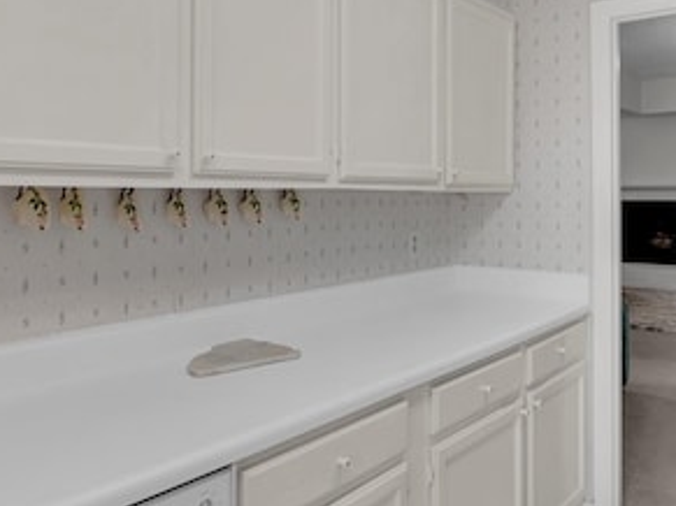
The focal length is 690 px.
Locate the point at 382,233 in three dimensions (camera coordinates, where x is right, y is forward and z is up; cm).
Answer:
(17, 269, 9)

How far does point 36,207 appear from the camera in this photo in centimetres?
152

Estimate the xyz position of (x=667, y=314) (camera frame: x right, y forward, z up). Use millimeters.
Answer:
(3346, 7098, -598)

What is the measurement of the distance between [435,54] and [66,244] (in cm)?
137

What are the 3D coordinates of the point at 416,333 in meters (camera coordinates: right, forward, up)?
(0.25, 2.21, -0.24)

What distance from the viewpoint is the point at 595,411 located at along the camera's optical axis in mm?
2913

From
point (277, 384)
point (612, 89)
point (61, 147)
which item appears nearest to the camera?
point (61, 147)

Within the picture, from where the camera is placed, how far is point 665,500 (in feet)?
10.2

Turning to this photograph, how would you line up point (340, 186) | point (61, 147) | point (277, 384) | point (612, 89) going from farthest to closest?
1. point (612, 89)
2. point (340, 186)
3. point (277, 384)
4. point (61, 147)

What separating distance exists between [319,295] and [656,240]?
268 inches

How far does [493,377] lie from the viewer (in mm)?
2122

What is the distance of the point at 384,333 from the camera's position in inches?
86.8

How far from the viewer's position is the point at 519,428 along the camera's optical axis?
91.1 inches

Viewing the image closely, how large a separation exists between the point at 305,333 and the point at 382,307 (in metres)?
0.48

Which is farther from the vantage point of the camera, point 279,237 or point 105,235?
point 279,237

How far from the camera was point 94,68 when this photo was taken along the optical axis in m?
1.33

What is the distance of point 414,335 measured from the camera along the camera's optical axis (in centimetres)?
217

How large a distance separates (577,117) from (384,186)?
118 cm

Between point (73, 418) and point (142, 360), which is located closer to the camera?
point (73, 418)

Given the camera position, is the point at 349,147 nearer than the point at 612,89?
Yes

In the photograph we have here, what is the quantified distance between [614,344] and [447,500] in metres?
1.26

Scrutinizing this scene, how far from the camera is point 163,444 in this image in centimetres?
124

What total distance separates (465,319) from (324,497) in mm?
1096
